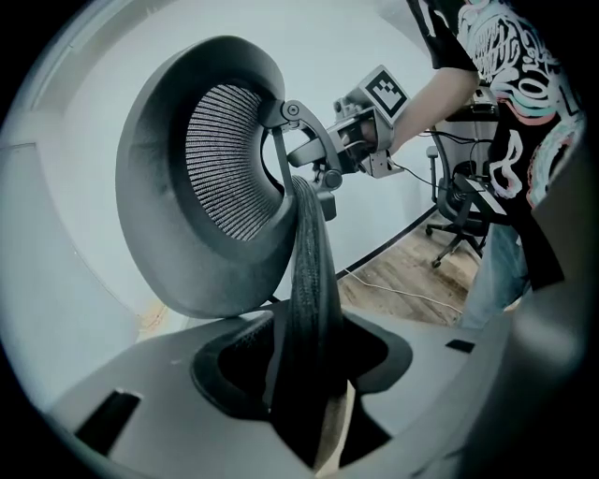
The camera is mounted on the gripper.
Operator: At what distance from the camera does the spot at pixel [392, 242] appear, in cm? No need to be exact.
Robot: I'd estimate 111 cm.
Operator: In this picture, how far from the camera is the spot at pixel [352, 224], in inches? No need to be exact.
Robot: 37 in or so.
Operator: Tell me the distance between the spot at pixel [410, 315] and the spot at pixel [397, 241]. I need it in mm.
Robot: 661 mm or so.
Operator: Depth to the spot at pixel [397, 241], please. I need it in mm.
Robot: Approximately 1116 mm.
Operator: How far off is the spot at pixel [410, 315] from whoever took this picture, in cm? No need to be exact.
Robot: That's 67 cm.
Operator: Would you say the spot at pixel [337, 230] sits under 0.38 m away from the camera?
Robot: nope
